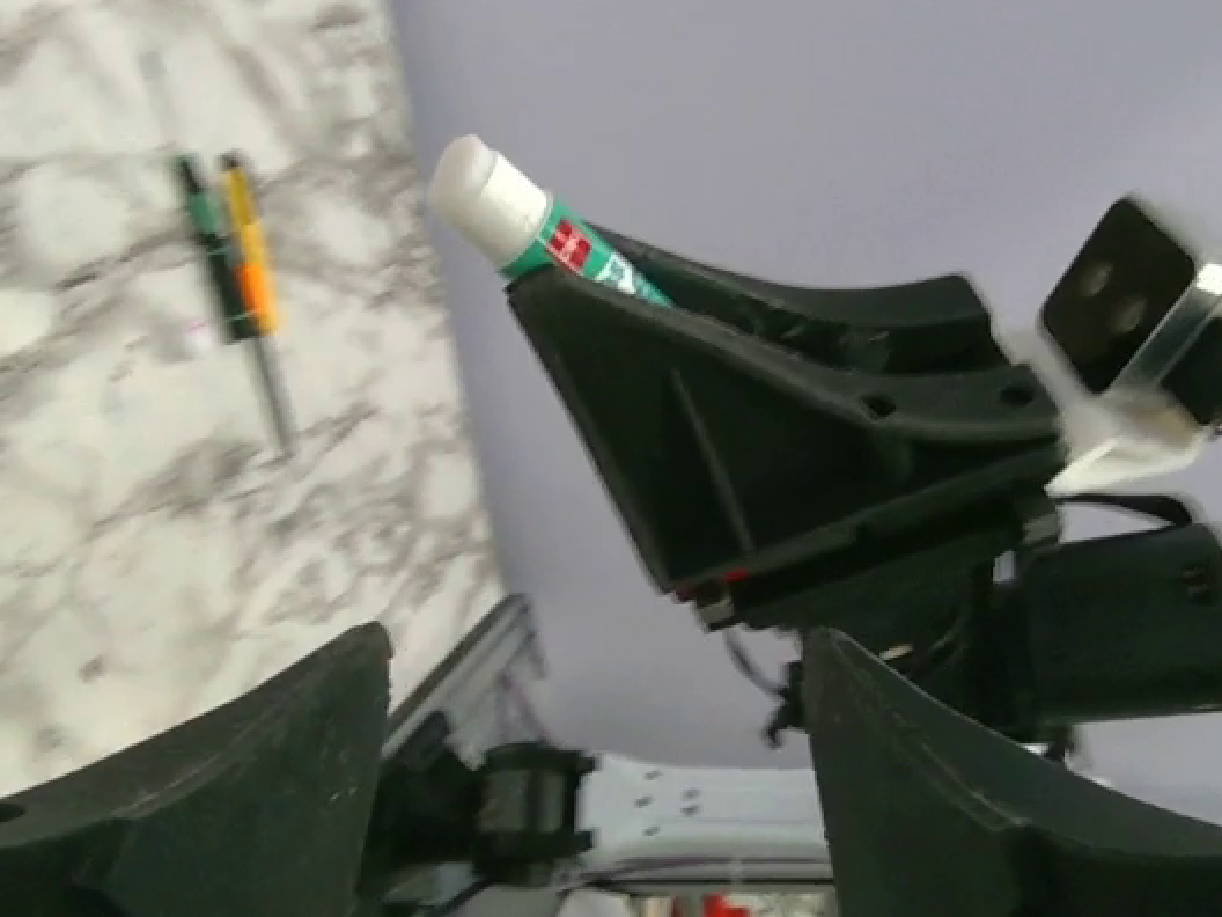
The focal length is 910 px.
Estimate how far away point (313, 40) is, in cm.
61.6
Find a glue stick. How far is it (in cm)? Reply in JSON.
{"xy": [519, 225], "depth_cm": 17.9}
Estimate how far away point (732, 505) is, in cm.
21.7
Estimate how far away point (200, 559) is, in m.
0.470
